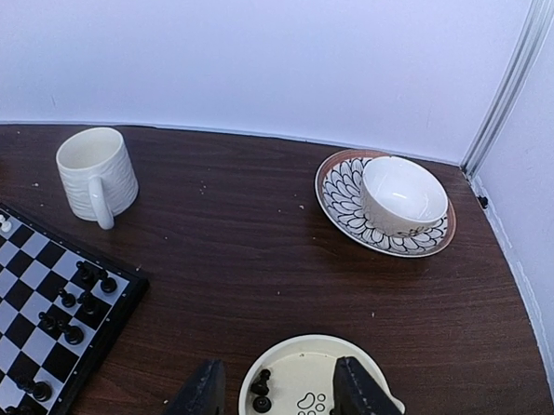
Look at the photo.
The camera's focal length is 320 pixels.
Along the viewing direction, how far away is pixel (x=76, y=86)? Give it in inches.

~19.4 inches

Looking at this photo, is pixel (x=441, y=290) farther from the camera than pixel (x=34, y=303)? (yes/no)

yes

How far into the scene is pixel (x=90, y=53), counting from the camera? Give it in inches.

~17.7 inches

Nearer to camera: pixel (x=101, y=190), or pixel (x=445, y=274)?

pixel (x=101, y=190)

